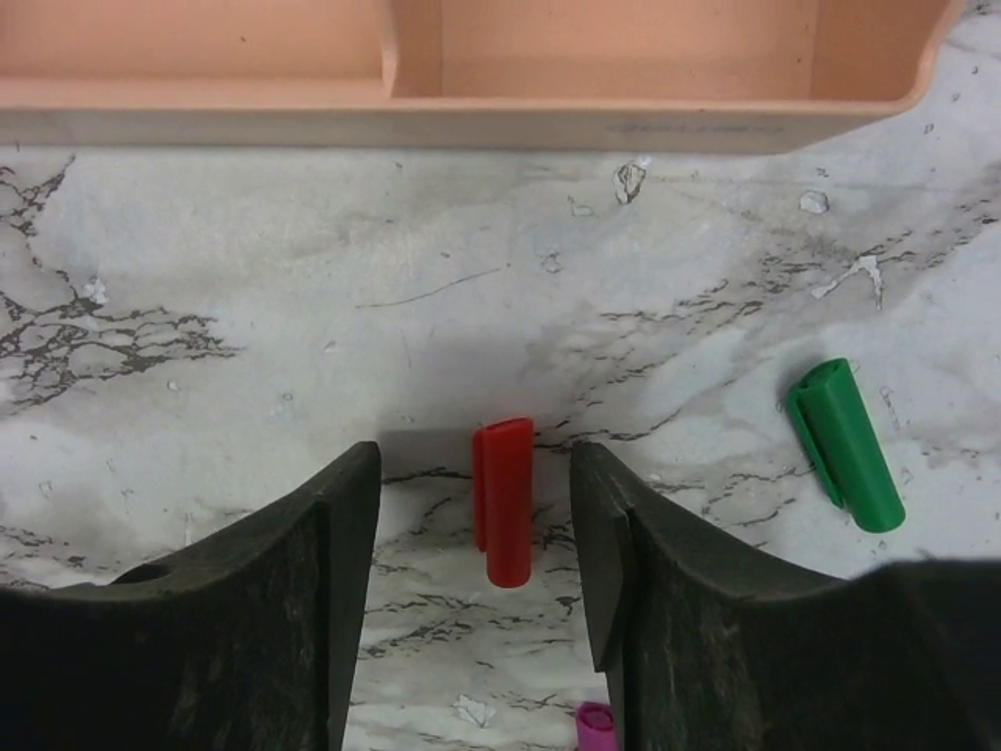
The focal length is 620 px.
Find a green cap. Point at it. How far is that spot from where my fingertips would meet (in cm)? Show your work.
Where the fingertips would meet: pixel (475, 454), depth ≈ 14.9 cm
Green cap: pixel (829, 415), depth ≈ 13.7 cm
Ahead = object depth - fingertip depth = 13.7 - 14.9 = -1.2 cm
Right of the fingertips ≈ 8.0 cm
Down from the fingertips ≈ -1.0 cm
Distance = sqrt(ahead^2 + right^2 + down^2) = sqrt((-1.2)^2 + 8.0^2 + (-1.0)^2) = 8.2 cm
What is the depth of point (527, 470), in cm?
14.6
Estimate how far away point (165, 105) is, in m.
0.101
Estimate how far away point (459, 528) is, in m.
0.158
